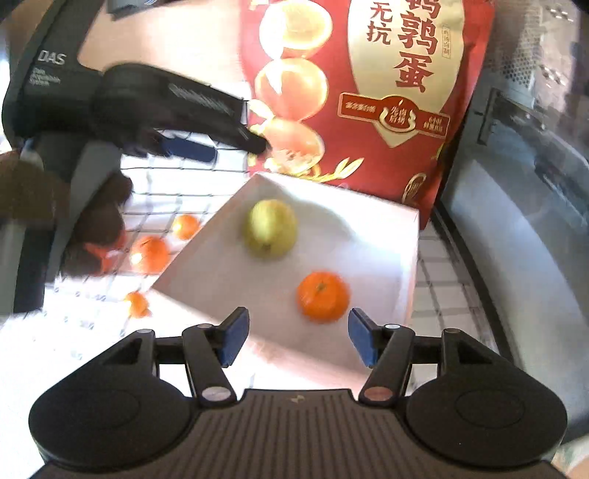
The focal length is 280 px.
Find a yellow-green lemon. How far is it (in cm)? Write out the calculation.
Pixel: (270, 228)
Endpoints: (270, 199), (270, 257)
Size in the image = 257 - 199 = 58 px
Actual size ≈ 6.2 cm
Distance = focal length · actual size / size in the image = 280 · 6.2 / 58 = 29.9 cm
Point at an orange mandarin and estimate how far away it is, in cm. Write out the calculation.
Pixel: (323, 296)
Endpoints: (296, 297), (350, 297)
Size in the image = 350 - 296 = 54 px
Actual size ≈ 4.9 cm
Distance = focal length · actual size / size in the image = 280 · 4.9 / 54 = 25.4 cm
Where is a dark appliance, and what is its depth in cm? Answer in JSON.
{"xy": [515, 191], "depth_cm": 21.9}
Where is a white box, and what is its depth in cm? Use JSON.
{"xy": [221, 280], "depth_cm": 27.2}
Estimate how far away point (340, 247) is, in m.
0.320
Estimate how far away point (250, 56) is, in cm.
24.6
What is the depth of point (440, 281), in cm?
29.2
